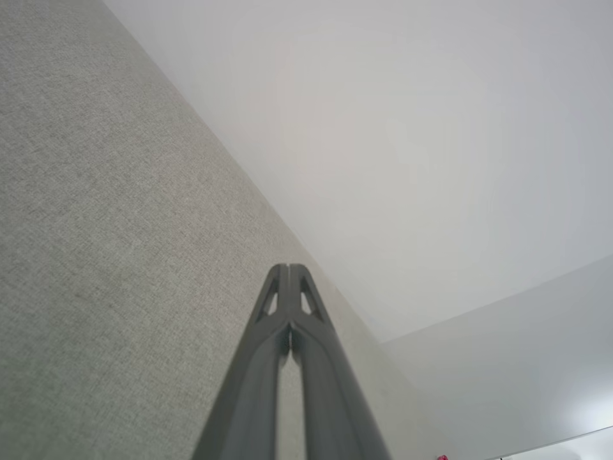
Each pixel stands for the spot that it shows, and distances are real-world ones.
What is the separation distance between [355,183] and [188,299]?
1.557 feet

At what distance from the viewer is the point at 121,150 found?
23.5 centimetres

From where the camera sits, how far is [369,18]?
1.586ft

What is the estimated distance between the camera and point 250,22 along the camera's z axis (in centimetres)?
49.2

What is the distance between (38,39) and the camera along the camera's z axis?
219 millimetres

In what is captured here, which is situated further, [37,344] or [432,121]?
[432,121]

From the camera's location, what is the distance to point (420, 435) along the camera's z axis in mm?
516

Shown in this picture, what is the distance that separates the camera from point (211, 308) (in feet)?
0.77

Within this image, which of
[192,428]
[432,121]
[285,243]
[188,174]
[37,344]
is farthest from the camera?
[432,121]

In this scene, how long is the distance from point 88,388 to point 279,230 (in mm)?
295

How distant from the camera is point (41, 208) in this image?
0.16 meters

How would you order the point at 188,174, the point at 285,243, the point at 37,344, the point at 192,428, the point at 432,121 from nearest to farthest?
the point at 37,344 → the point at 192,428 → the point at 188,174 → the point at 285,243 → the point at 432,121

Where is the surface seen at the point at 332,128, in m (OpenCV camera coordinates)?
(0.049, -0.190, 0.579)

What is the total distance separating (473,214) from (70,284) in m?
0.69

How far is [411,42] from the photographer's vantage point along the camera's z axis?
500 mm

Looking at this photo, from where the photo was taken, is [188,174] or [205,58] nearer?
[188,174]

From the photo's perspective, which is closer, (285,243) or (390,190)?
(285,243)

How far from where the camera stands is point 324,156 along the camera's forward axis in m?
0.61

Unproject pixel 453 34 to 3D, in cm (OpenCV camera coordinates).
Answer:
(23.4, -31.2, 49.2)

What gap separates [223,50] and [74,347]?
51.6cm

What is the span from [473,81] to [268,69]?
1.143ft

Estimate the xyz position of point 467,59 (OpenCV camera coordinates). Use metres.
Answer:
(0.264, -0.281, 0.509)

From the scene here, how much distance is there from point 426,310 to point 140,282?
753 mm
